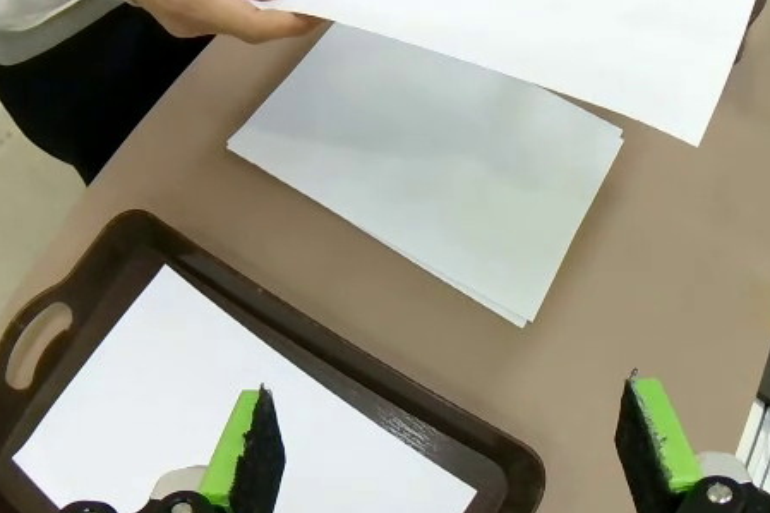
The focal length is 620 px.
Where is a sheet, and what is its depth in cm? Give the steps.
Pixel: (455, 160)
Edge pixels: (299, 67), (575, 230)
Apparent span = sqrt((575 - 299)**2 + (230 - 67)**2) = 321 px
Real span ~ 29.1 cm
Depth = focal length * real span / apparent span = 620 * 29.1 / 321 = 56.2 cm
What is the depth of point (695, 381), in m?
0.475
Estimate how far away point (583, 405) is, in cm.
45.9
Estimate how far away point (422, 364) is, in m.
0.461
